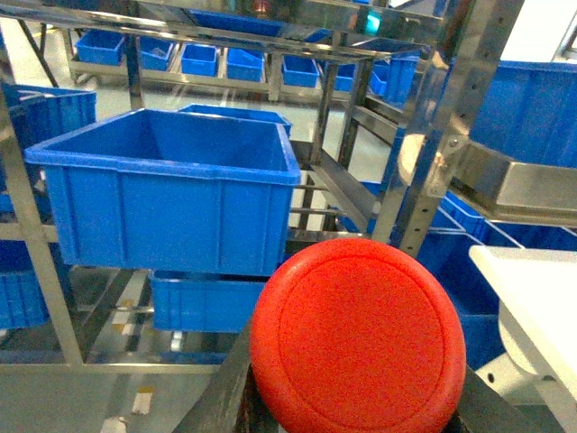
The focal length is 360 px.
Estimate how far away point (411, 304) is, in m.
0.07
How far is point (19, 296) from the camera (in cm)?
89.4
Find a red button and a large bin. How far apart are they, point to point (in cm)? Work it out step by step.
Red button: pixel (360, 338), depth ~ 6.4 cm
Large bin: pixel (172, 207), depth ~ 50.0 cm
Difference in the image plane ~ 18.7 cm
Depth difference = 50.0 - 6.4 = 43.6 cm
Distance = sqrt(difference in the image plane**2 + depth difference**2) = sqrt(18.7**2 + 43.6**2) = 47.4 cm
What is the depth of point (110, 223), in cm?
50.5
